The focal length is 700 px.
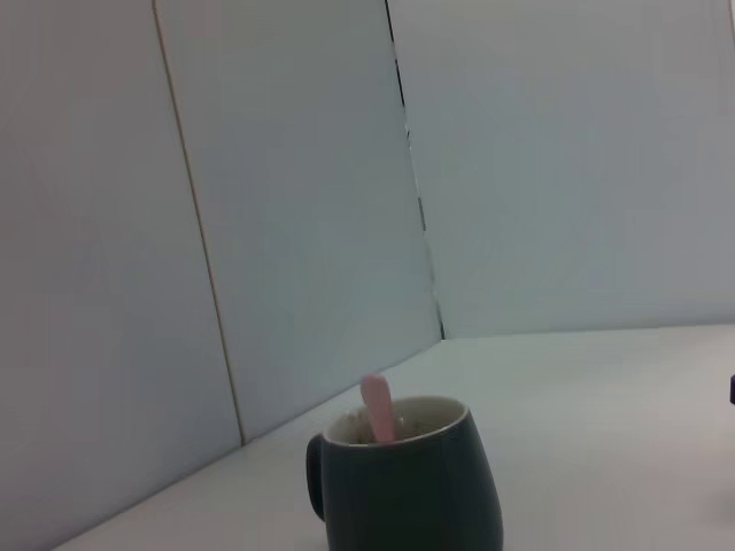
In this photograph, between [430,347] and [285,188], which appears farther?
[430,347]

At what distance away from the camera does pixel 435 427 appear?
389 millimetres

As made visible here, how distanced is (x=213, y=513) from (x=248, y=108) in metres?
0.392

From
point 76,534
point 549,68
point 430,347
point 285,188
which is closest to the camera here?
point 76,534

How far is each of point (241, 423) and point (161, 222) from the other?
0.204 meters

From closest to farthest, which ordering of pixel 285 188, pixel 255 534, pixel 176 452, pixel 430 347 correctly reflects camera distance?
pixel 255 534 → pixel 176 452 → pixel 285 188 → pixel 430 347

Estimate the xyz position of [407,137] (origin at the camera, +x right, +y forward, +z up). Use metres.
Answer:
(0.064, 0.953, 0.193)

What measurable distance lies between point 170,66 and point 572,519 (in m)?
0.494

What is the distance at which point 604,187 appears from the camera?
84.6 centimetres

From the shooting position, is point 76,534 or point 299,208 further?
point 299,208

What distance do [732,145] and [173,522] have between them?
681mm

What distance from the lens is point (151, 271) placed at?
1.947ft

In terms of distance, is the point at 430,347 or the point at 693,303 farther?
the point at 430,347

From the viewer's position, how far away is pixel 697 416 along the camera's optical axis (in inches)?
21.10

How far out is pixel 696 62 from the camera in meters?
0.773

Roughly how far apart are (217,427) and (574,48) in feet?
1.943

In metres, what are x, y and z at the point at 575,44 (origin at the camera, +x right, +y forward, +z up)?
(0.255, 0.832, 0.277)

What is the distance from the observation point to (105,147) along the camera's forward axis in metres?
0.572

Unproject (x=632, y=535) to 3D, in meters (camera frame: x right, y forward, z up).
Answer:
(0.147, 0.382, -0.139)

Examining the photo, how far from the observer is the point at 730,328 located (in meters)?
0.774

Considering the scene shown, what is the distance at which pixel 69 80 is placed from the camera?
55.3cm

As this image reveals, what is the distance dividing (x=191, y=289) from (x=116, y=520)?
0.198m

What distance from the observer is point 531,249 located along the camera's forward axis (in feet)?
2.969
